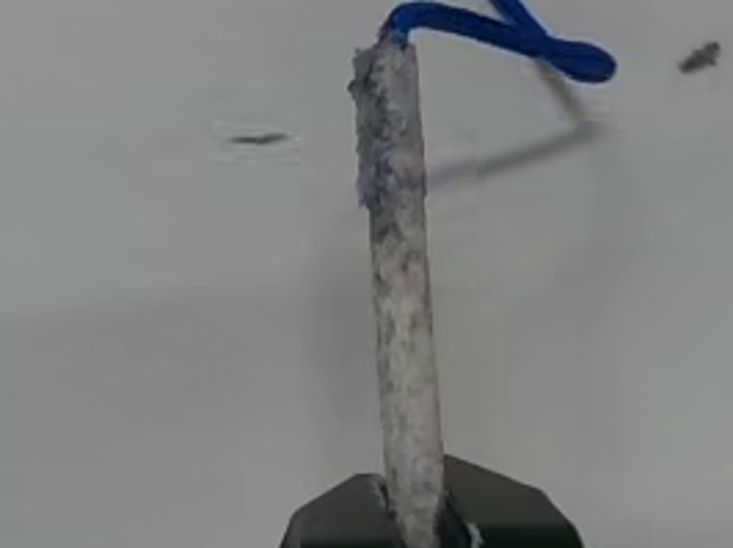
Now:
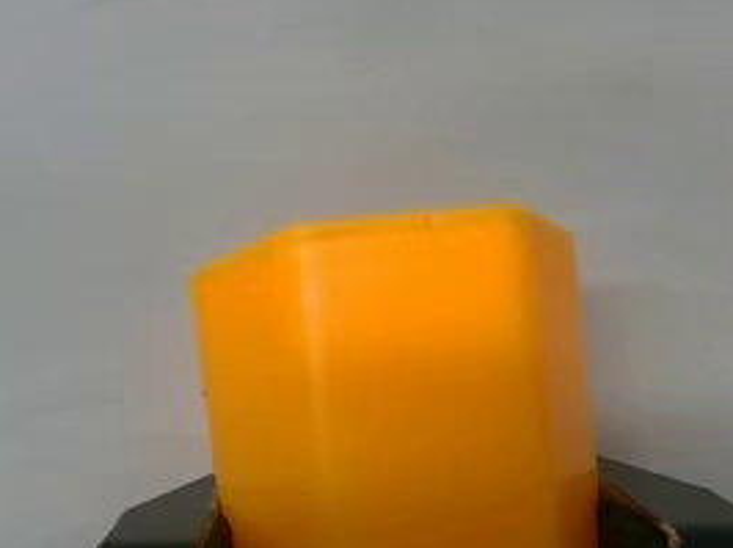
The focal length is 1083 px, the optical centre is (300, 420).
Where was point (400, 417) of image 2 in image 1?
out of view
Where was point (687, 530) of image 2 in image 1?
on the gripper
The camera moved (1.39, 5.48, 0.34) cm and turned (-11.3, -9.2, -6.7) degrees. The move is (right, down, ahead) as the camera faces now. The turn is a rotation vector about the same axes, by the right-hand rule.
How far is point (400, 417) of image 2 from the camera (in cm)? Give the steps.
Match in image 1: out of view, so can't triangulate
Estimated depth ≈ 7.8 cm
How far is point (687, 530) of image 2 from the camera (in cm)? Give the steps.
Match in image 1: it moves with the camera, so can't triangulate
Estimated depth ≈ 7.4 cm
